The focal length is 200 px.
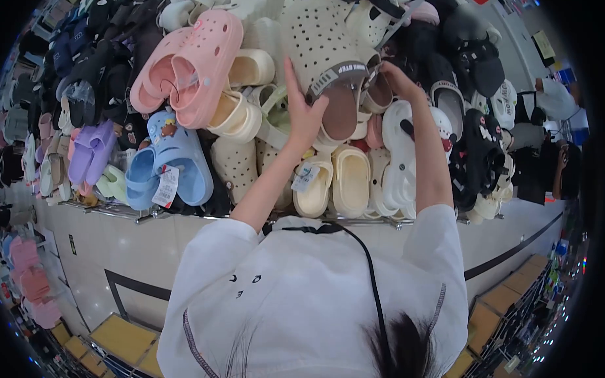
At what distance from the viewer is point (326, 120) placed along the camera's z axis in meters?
0.330

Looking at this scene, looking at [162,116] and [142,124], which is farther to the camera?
[142,124]

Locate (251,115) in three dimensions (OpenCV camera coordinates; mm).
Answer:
(-96, -140, 358)

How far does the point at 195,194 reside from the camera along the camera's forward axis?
391mm

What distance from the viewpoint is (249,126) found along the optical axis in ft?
1.179

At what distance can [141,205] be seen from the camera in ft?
1.125

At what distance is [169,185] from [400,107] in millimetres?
546

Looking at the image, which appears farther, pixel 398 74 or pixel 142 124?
pixel 142 124

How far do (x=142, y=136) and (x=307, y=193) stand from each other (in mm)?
502

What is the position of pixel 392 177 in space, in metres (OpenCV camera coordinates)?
(0.212, -0.027, 0.438)

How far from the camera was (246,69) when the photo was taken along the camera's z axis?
39.9 cm

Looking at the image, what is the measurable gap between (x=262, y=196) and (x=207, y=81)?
0.229m

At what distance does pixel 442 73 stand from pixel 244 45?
1.743 ft

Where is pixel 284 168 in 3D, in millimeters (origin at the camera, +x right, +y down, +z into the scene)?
(-29, -32, 323)

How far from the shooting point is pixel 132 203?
0.336 metres

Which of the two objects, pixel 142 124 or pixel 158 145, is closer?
pixel 158 145

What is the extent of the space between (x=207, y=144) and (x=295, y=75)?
0.358 metres

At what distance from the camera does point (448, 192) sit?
0.273m

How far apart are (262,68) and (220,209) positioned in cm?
34.0

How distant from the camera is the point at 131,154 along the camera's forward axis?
0.464 meters

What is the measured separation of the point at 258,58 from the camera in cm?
34.2
